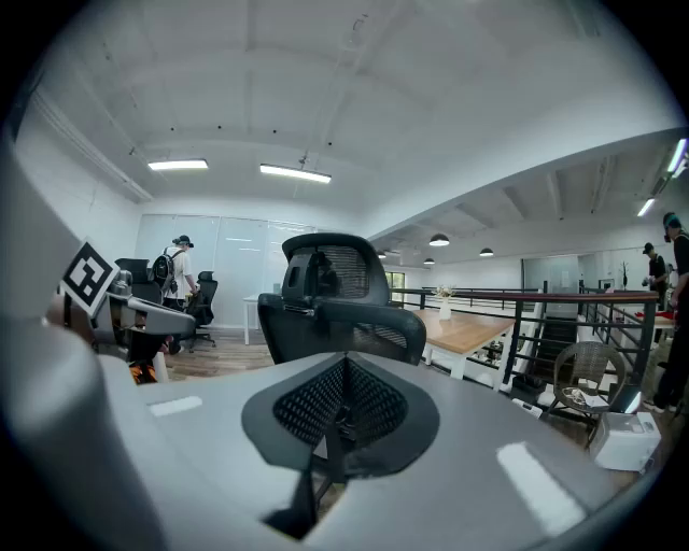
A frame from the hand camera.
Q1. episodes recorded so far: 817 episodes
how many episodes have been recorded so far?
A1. 817 episodes have been recorded so far.

Q2. Say the depth of the desk at (466, 330). (Unit: m)
A2. Estimated at 0.92 metres.

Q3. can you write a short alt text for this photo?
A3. a fisheye view of a bright white office with office chairs, a wooden-topped table, dark railings and a few people standing around.

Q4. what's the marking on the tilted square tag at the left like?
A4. it's a blocky black and white pattern, like a fiducial marker.

Q5. What depth does the camera see the chair at (340, 301) at? (Unit: m)
A5. Maybe 0.35 metres.

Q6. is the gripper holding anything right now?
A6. no, it doesn't look like the gripper is holding anything.

